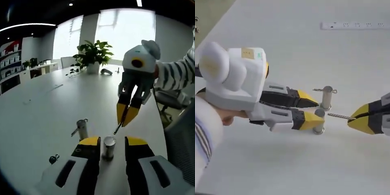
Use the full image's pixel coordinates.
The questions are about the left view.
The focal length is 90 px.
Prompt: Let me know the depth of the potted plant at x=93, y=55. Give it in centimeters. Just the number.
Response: 77.0

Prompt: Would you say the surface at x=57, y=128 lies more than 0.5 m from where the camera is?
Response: No

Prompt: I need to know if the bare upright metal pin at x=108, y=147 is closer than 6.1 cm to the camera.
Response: No

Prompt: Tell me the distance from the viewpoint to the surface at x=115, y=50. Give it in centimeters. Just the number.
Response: 222.4

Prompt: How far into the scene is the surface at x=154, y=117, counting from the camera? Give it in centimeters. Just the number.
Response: 25.9

